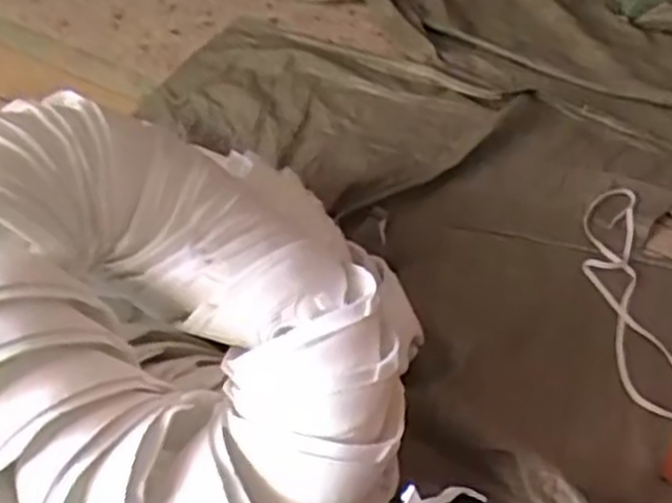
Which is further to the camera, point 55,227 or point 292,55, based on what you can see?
point 292,55

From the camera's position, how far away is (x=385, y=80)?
155.9 cm

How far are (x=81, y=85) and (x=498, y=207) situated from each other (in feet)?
2.667

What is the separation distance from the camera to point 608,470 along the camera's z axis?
35.90 inches

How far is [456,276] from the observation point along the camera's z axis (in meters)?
1.155

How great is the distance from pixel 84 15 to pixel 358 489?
1.292m

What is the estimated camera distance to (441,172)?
136.6cm

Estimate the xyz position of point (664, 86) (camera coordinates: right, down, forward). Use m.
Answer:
(0.646, -0.330, 1.513)

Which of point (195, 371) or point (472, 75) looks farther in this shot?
point (472, 75)

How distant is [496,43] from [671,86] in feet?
1.194

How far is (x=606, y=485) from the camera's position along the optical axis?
897 mm

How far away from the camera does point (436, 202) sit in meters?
1.281

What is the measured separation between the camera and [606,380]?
1.002 meters

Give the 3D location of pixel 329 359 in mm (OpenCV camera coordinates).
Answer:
(-4, 102, 770)

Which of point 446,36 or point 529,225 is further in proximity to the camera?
point 446,36

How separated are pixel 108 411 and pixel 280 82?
89.7 cm

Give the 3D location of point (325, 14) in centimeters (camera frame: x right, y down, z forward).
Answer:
(-1.6, -49.5, 172.4)

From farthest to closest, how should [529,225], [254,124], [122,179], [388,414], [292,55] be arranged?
[292,55] > [254,124] > [529,225] > [122,179] > [388,414]

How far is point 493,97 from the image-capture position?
4.931ft

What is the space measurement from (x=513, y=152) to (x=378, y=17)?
521 millimetres

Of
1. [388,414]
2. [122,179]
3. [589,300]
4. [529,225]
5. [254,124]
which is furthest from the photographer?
[254,124]

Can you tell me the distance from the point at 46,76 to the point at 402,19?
0.684 m

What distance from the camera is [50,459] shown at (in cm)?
76.5
